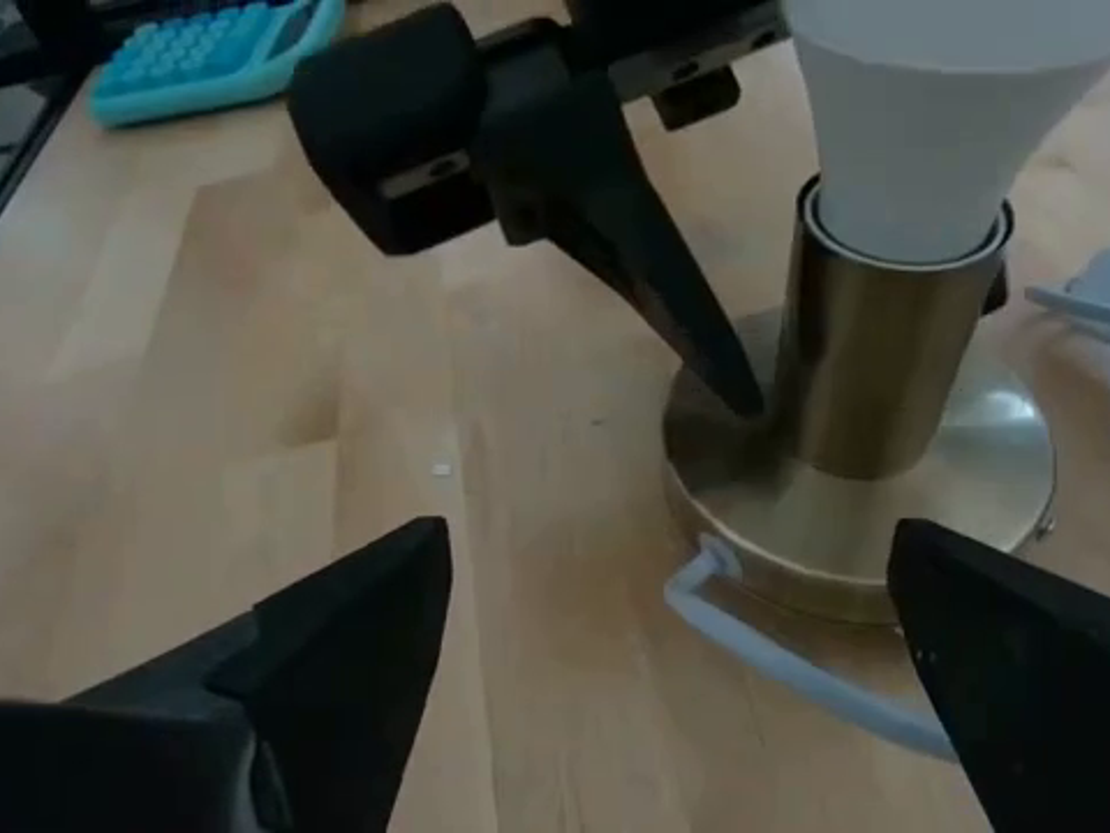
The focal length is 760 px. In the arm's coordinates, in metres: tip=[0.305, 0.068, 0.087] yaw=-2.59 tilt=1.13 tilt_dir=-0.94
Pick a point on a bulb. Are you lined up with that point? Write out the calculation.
Bulb: at (946, 79)
Spot straight below the gripper: (706, 776)
Offset right in the image ≈ 0.049 m
Offset up in the image ≈ 0.053 m
Image right, in the arm's axes = (cos(yaw), sin(yaw)) = (cos(-2.59), sin(-2.59)) = (-0.852, -0.524)
Image up, in the arm's axes = (-sin(yaw), cos(yaw)) = (0.524, -0.852)
Move = offset right · image right + offset up · image up = 0.049 · (-0.852, -0.524) + 0.053 · (0.524, -0.852) = (-0.014, -0.071) m
Goal = tip + move = (0.305, 0.068) + (-0.014, -0.071) = (0.291, -0.003) m
Distance to move = √((-0.014)² + (-0.071)²) = 0.072 m
Lined up (within 0.02 m)? 0.072 ≥ 0.02, so no
